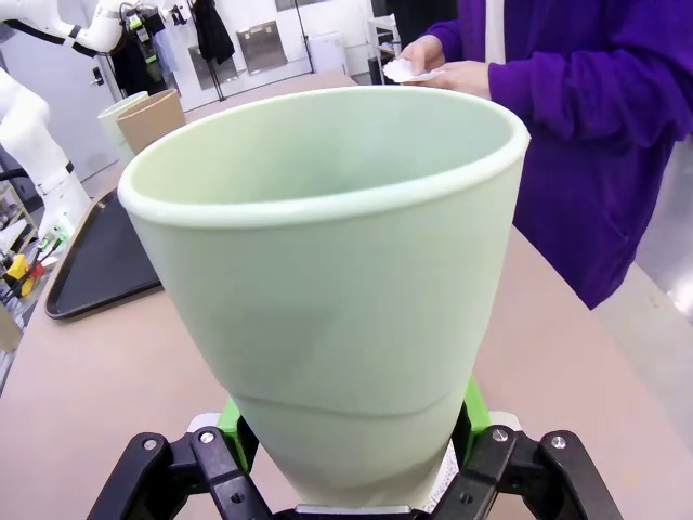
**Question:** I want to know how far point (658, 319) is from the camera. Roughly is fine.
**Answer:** 118cm

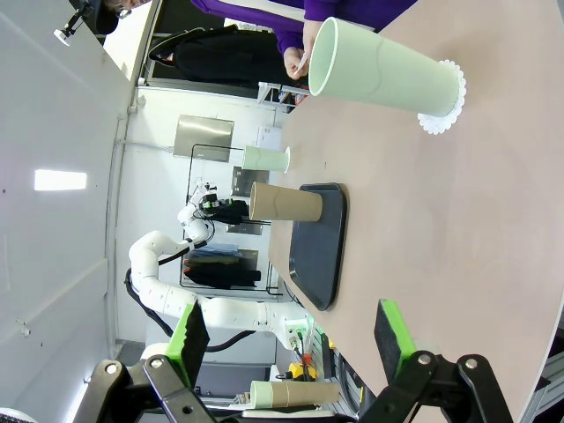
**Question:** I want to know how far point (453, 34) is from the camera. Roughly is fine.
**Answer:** 31cm

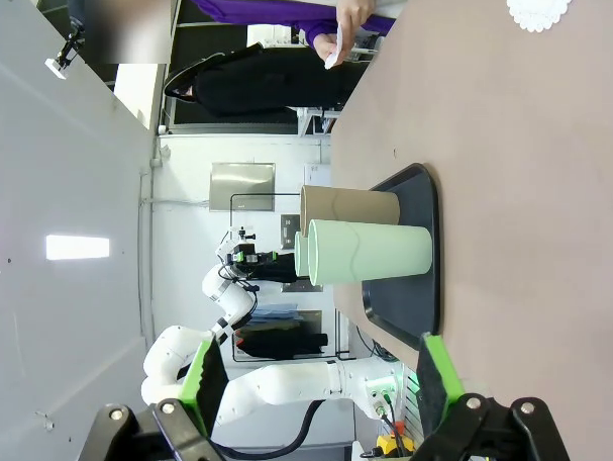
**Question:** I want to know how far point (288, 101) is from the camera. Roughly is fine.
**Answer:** 242cm

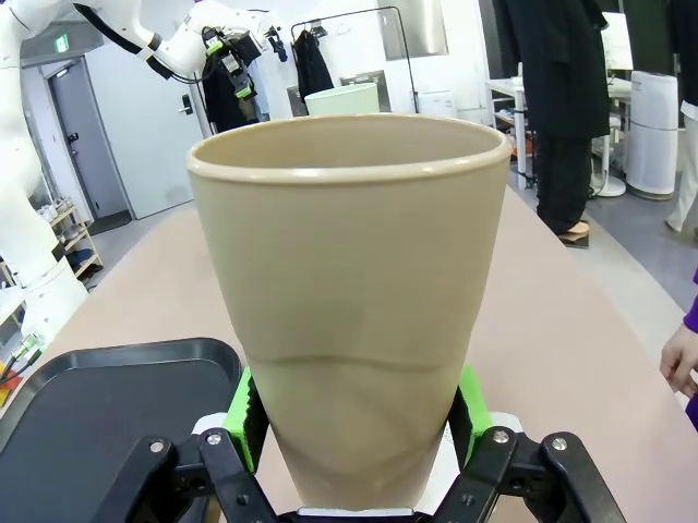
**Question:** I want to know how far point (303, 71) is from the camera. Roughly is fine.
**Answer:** 324cm

